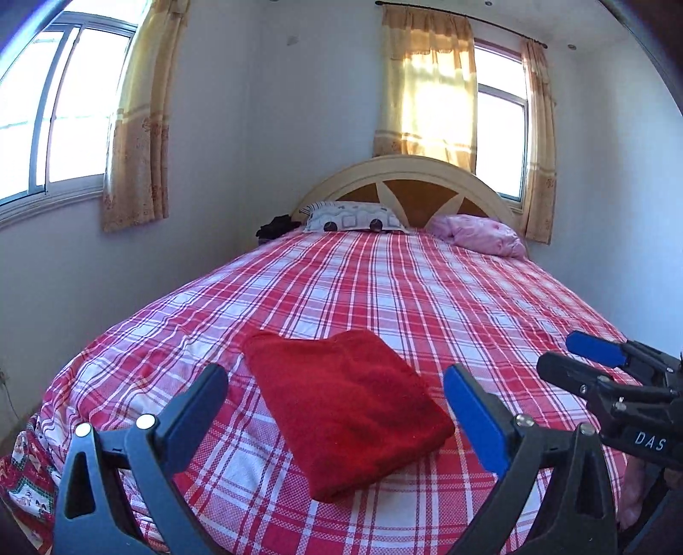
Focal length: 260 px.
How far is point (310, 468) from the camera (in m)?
0.197
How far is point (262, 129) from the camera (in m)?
1.847
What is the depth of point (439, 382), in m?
0.385
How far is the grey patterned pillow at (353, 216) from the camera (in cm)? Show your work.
Actual size ~ 52.7 cm
Opposite edges: (309, 216), (396, 217)
Size in pixels = sqrt((396 - 309)**2 + (217 - 216)**2) = 87 px
Depth = focal length * actual size / size in pixels = 260 * 52.7 / 87 = 157.5 cm
